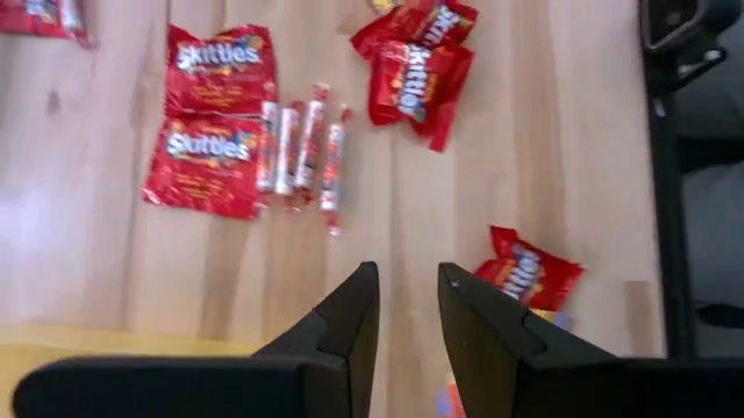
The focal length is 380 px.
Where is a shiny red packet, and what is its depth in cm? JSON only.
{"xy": [533, 274], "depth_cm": 24.6}
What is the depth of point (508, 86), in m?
0.278
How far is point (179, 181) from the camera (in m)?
0.268
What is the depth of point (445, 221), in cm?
26.6
